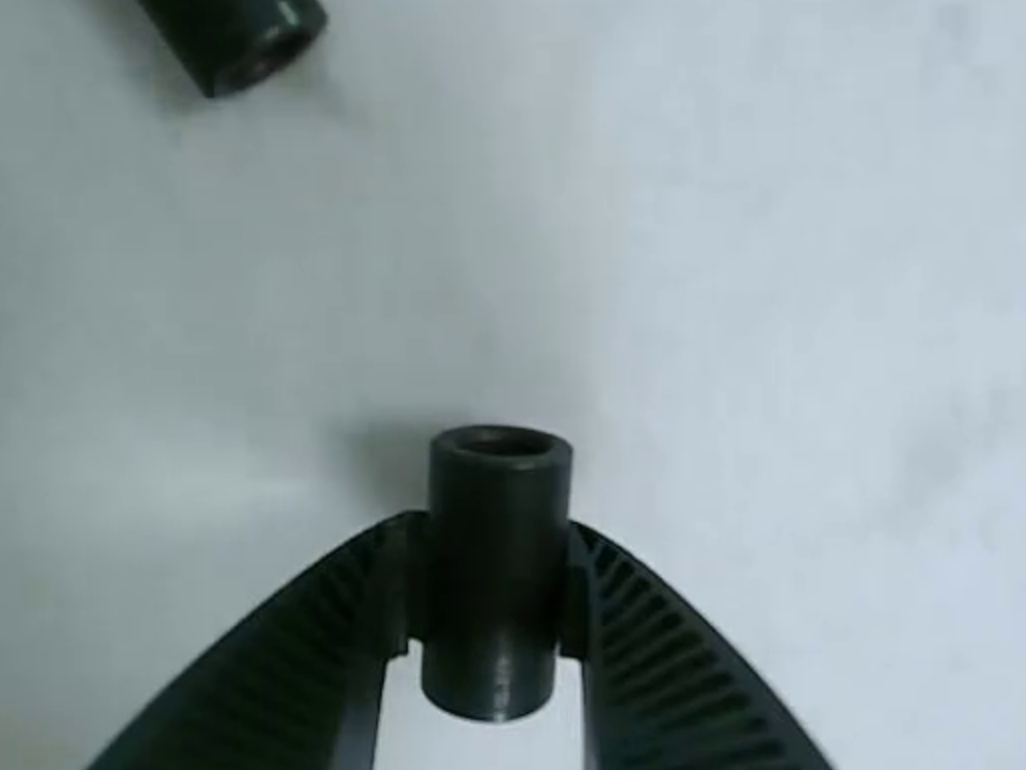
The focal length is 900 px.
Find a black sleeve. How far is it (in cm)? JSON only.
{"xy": [505, 491], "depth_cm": 11.4}
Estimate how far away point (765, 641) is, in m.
0.141
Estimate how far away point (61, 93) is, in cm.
11.8
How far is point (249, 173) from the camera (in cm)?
12.1
